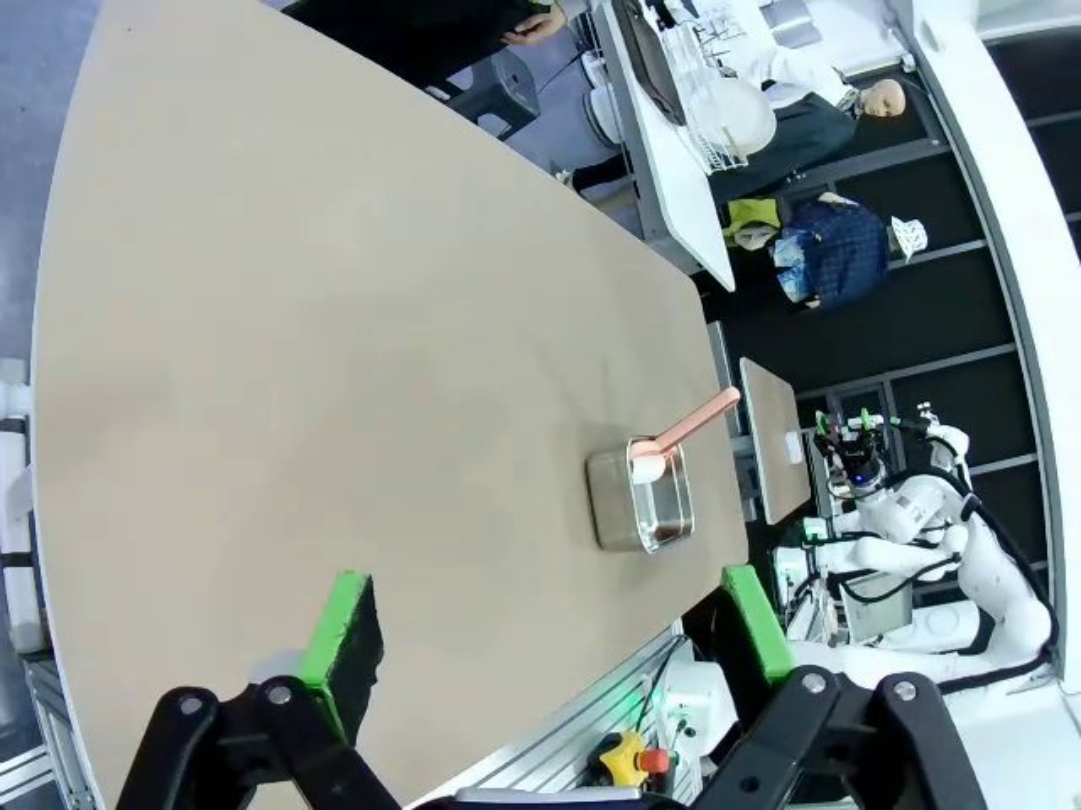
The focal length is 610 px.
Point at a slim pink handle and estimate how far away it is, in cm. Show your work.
Location: (696, 421)
Endpoints: (659, 446), (738, 391)
Apparent size = √((738 − 659)² + (446 − 391)²) = 96 px
Actual size ≈ 10.8 cm
Depth = focal length × actual size / apparent size = 610 × 10.8 / 96 = 68.6 cm
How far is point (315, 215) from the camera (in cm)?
39.6
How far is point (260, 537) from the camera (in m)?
0.315
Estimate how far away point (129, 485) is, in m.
0.254
